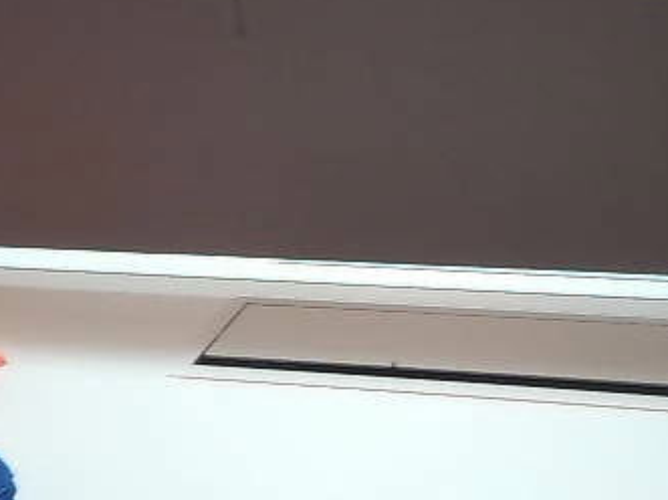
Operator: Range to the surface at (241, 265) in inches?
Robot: about 27.6 inches
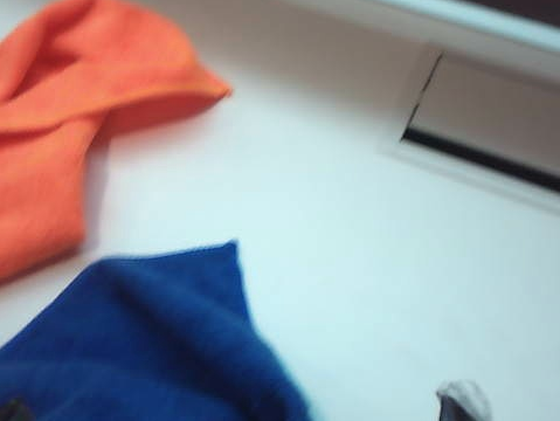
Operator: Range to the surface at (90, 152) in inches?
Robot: about 12.7 inches
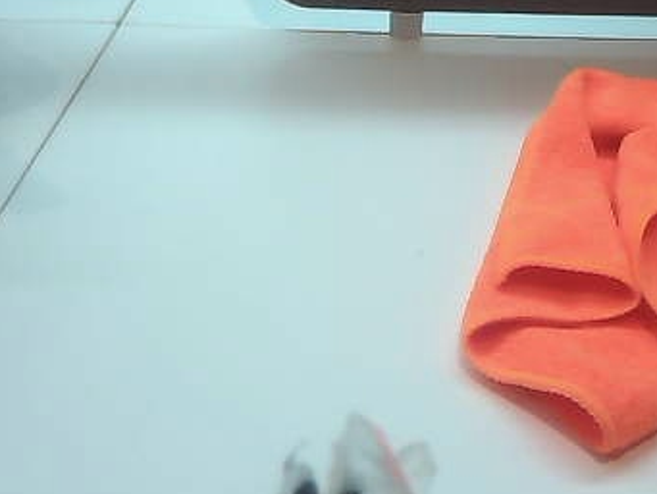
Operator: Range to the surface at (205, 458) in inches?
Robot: about 11.9 inches
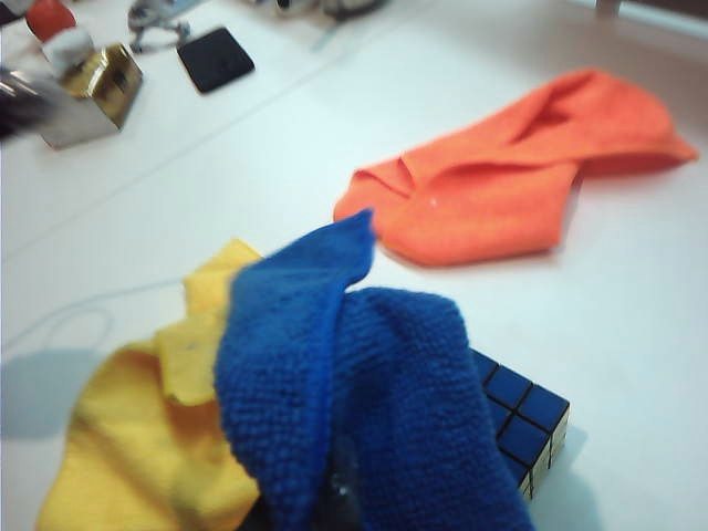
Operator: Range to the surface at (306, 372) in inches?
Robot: about 4.0 inches
